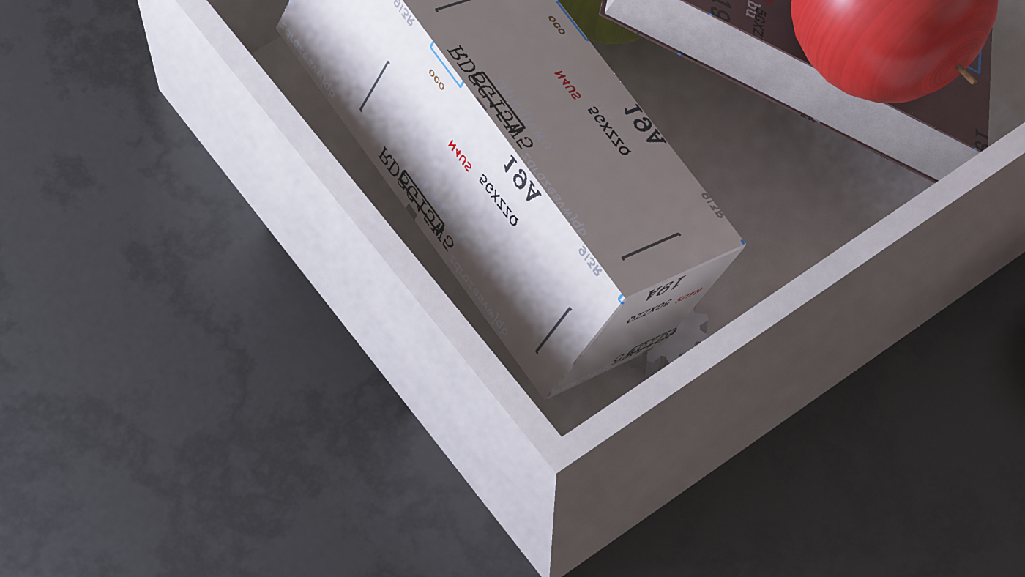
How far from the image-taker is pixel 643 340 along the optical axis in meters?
0.93

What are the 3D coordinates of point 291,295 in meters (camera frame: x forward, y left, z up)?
(0.992, 0.098, -0.003)

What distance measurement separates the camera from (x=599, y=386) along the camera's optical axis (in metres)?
0.97

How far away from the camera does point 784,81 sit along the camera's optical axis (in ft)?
3.13

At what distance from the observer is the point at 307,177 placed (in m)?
0.90

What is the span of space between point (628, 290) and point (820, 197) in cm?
18.3

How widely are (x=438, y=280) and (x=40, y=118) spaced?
203mm

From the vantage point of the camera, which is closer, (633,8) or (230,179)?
(633,8)

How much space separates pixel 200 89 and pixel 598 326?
0.710 feet

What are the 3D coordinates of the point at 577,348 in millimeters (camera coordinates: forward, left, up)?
(889, -26, -24)

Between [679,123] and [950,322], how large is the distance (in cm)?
15.3

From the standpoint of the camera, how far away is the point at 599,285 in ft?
2.85

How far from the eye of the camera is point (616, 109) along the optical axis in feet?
3.01

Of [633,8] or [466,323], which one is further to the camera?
[633,8]

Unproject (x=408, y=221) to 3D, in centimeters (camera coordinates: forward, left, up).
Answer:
(100.6, 4.7, 3.0)

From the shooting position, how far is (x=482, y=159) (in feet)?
2.94

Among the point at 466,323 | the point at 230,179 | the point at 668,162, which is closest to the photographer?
the point at 466,323

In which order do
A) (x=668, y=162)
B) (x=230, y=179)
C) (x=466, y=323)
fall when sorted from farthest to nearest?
(x=230, y=179)
(x=668, y=162)
(x=466, y=323)

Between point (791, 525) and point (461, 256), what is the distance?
0.588 feet

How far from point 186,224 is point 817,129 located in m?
0.29

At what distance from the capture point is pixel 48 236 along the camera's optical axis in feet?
3.30

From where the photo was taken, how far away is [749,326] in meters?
0.85
